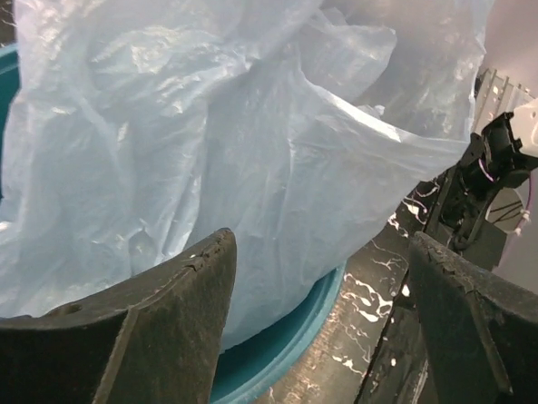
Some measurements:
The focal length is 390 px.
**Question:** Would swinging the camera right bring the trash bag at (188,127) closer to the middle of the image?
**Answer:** no

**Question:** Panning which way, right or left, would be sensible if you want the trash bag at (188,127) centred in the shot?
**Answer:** left

